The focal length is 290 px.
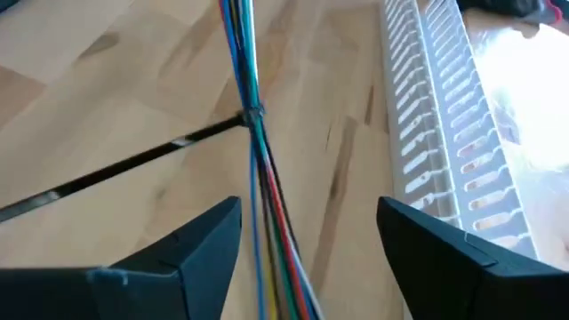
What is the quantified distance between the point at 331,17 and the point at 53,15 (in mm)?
222

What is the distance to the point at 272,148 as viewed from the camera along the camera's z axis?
0.188 metres

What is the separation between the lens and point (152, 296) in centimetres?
4.7

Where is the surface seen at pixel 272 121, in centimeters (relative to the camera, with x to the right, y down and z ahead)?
(-0.8, -2.7, 19.8)

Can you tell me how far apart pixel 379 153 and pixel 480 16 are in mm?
317

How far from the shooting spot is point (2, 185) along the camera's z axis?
0.135 metres

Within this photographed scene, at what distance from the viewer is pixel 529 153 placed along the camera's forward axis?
0.268 m

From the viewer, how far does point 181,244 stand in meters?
0.067

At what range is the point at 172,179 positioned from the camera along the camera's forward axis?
6.28 inches

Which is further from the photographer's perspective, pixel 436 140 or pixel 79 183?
pixel 436 140

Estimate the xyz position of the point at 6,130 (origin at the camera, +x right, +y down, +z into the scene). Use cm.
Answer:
(-14.2, -1.6, 14.6)

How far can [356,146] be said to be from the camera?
0.689ft

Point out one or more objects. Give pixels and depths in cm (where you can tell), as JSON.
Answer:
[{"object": "cables", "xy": [256, 156]}, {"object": "ziptie", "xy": [133, 164], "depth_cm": 15.7}]

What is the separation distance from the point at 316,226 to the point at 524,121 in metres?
0.268

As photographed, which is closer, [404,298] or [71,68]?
[404,298]

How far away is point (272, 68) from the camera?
22.2 cm

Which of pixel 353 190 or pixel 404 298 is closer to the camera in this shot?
pixel 404 298

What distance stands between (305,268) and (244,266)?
1.31 inches
